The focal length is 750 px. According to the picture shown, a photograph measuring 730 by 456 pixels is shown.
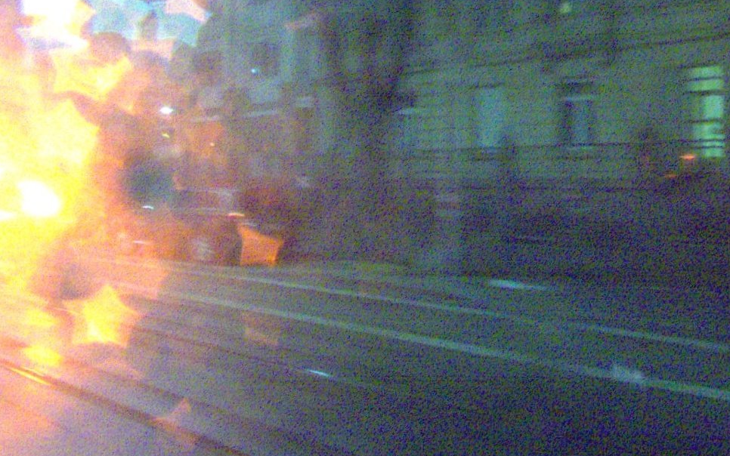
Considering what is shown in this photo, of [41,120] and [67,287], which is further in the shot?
[41,120]

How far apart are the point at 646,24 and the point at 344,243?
9.74 metres

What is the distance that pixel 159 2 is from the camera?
3449 centimetres

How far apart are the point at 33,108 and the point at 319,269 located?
42.8 metres

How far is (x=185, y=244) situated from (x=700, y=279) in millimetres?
9181

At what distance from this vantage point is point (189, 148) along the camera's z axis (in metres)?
33.8

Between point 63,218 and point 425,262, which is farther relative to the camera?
point 425,262

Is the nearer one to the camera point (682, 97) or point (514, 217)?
point (514, 217)

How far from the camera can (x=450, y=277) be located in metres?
11.0

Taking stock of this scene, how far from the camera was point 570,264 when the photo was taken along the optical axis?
12.0 meters

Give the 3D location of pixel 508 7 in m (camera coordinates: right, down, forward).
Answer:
(4.23, -6.34, 21.66)

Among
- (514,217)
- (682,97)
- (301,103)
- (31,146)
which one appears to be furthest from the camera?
(31,146)

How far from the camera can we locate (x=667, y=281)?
403 inches

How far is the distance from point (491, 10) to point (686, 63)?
28.2 feet

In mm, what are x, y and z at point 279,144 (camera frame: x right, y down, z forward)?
(-3332, -3168, 29461)

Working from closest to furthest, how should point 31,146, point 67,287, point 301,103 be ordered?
1. point 67,287
2. point 301,103
3. point 31,146

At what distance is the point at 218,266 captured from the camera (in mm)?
13935

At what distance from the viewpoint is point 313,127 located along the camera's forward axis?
27961mm

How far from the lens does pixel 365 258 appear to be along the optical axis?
14.0 metres

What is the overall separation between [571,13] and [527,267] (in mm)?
13016

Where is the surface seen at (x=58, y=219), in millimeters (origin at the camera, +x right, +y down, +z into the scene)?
(-4411, -145, 11222)

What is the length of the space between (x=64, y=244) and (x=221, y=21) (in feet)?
73.9

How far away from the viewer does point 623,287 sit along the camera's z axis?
33.1 ft
